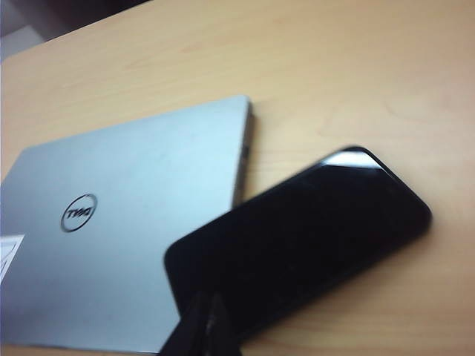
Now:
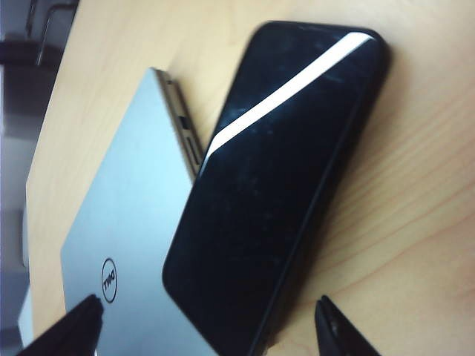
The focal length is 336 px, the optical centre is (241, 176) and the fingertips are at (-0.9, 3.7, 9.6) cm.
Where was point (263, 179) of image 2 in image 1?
[299, 239]
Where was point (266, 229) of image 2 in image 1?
[284, 275]
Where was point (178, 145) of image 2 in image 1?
[235, 166]
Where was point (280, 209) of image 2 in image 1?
[301, 268]
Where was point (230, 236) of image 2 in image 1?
[250, 260]
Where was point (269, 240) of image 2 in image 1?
[281, 284]
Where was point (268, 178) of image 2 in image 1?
[304, 241]
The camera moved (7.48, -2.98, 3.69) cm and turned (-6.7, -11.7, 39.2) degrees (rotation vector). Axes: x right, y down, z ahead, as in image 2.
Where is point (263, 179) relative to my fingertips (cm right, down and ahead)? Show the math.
Match in image 1: (299, 239)
Lens distortion: small
Without the rotation = (299, 239) rotated by (6.7, 11.7, -39.2) degrees = (383, 128)
Parallax in x = 383 - 263 = 120 px
Pixels from centre = 383 - 241 = 142 px
Depth = (focal length × move right - pixels from centre × move ahead) / parallax = (336 × 7.48 - 142 × 3.69) / 120 = (2513.28 - 523.98) / 120 = 1989.3 / 120 = 16.6 cm
Right of the camera = (x - centre x) × depth / focal length = (263 - 241) × 16.6 / 336 = 1.1 cm
Down from the camera = (y - centre y) × depth / focal length = (179 - 176) × 16.6 / 336 = 0.1 cm
Offset = (right, down, depth) - fingertips = (1.1, 0.1, 16.6) - (-0.9, 3.7, 9.6) = (2.0, -3.6, 7.0) cm
Would the fingertips close on that exact spot? no
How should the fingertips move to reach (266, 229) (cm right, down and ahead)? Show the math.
Match in image 1: (284, 275)
Lens distortion: small
Without the rotation = (284, 275) rotated by (6.7, 11.7, -39.2) degrees = (393, 167)
Parallax in x = 393 - 266 = 127 px
Pixels from centre = 393 - 241 = 152 px
Depth = (focal length × move right - pixels from centre × move ahead) / parallax = (336 × 7.48 - 152 × 3.69) / 127 = (2513.28 - 560.88) / 127 = 1952.4 / 127 = 15.4 cm
Right of the camera = (x - centre x) × depth / focal length = (266 - 241) × 15.4 / 336 = 1.1 cm
Down from the camera = (y - centre y) × depth / focal length = (229 - 176) × 15.4 / 336 = 2.4 cm
Offset = (right, down, depth) - fingertips = (1.1, 2.4, 15.4) - (-0.9, 3.7, 9.6) = (2.0, -1.3, 5.8) cm
Would the fingertips close on that exact spot? no
